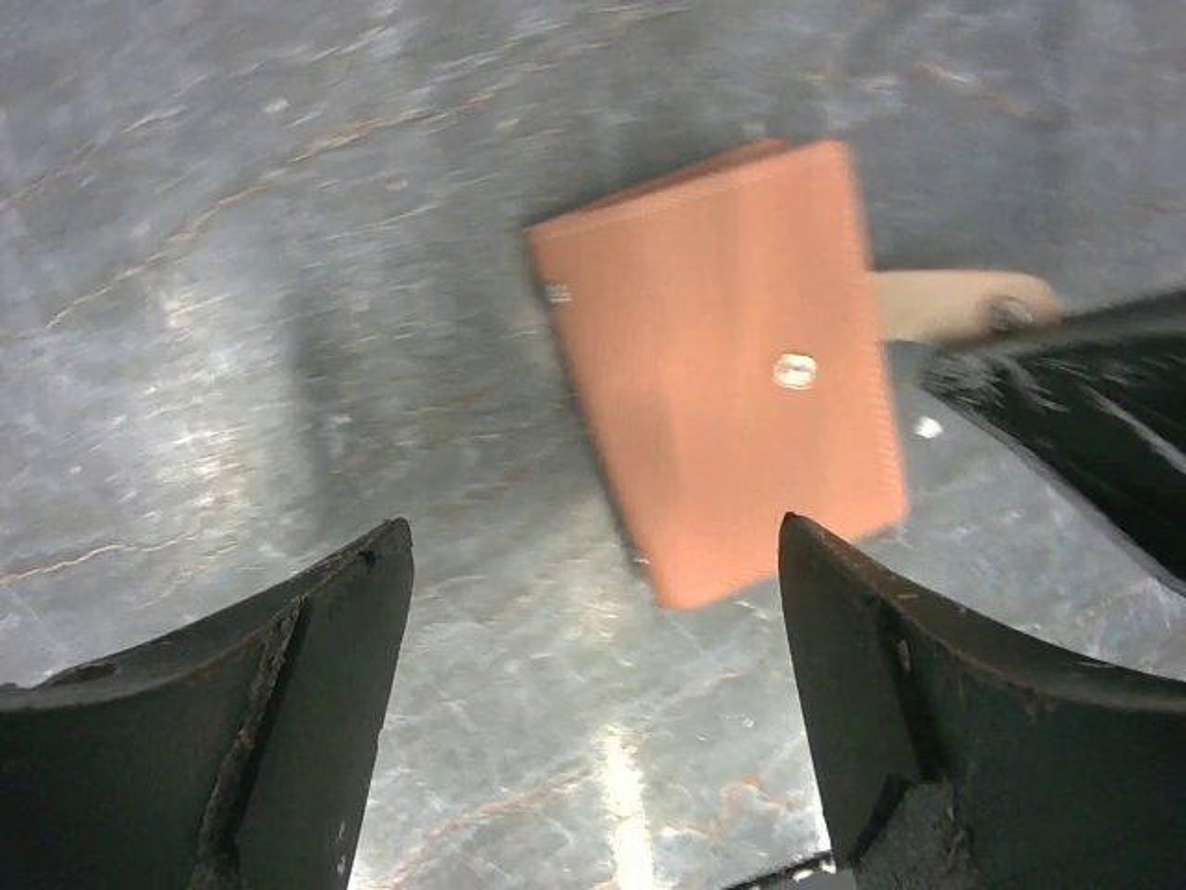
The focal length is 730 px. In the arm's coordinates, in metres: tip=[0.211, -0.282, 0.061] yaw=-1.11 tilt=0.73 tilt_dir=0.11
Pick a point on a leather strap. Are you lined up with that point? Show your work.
Leather strap: at (940, 306)
Where the gripper would land, going straight down: (544, 489)
Offset right in the picture ≈ 0.101 m
Offset up in the picture ≈ 0.048 m
Picture right, in the arm's axes = (cos(yaw), sin(yaw)) = (cos(-1.11), sin(-1.11)) = (0.445, -0.896)
Picture up, in the arm's axes = (-sin(yaw), cos(yaw)) = (0.896, 0.445)
Move = offset right · picture right + offset up · picture up = 0.101 · (0.445, -0.896) + 0.048 · (0.896, 0.445) = (0.088, -0.069) m
Goal = tip + move = (0.211, -0.282) + (0.088, -0.069) = (0.299, -0.351) m
Distance to move = √(0.088² + (-0.069)²) = 0.112 m
Lined up (within 0.02 m)? 0.112 ≥ 0.02, so no
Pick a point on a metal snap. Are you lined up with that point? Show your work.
Metal snap: at (792, 369)
Where the gripper would land, going straight down: (544, 489)
Offset right in the picture ≈ 0.059 m
Offset up in the picture ≈ 0.032 m
Picture right, in the arm's axes = (cos(yaw), sin(yaw)) = (cos(-1.11), sin(-1.11)) = (0.445, -0.896)
Picture up, in the arm's axes = (-sin(yaw), cos(yaw)) = (0.896, 0.445)
Move = offset right · picture right + offset up · picture up = 0.059 · (0.445, -0.896) + 0.032 · (0.896, 0.445) = (0.055, -0.039) m
Goal = tip + move = (0.211, -0.282) + (0.055, -0.039) = (0.266, -0.321) m
Distance to move = √(0.055² + (-0.039)²) = 0.067 m
Lined up (within 0.02 m)? 0.067 ≥ 0.02, so no
